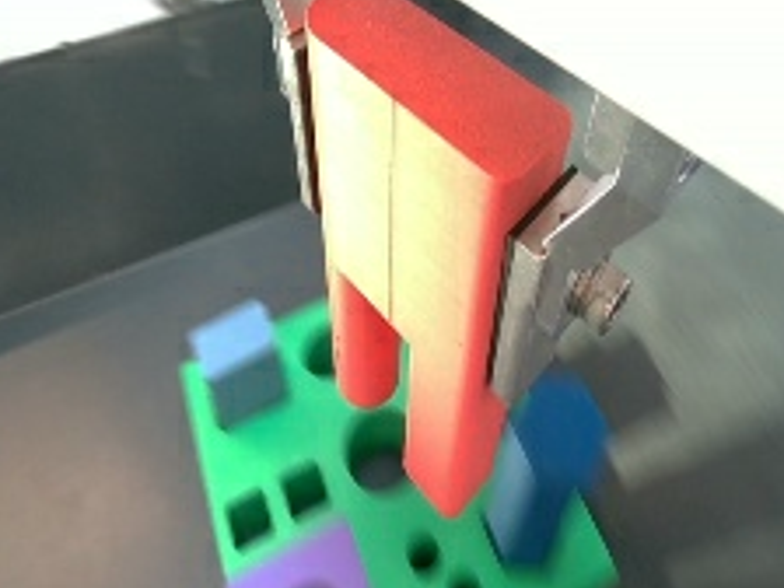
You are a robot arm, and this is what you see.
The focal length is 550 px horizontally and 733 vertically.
Pulled directly away from the camera, would the red-orange plastic two-legged block at <432, 148> lead the way ahead of the light blue block at <236, 355>?
Answer: no
Seen from the camera, is the motion right or left when the hand shifts sideways from where the red-orange plastic two-legged block at <432, 148> is to where the light blue block at <236, 355> is?
Answer: left
When the light blue block at <236, 355> and the red-orange plastic two-legged block at <432, 148> are slid together sideways, which edge of the light blue block at <236, 355> makes contact, right or left?
Answer: right
In a NumPy image array indexed as img[row, col] with row 0 at the top, is the row index of the red-orange plastic two-legged block at <432, 148> smaller than that of the light blue block at <236, 355>?
Answer: yes
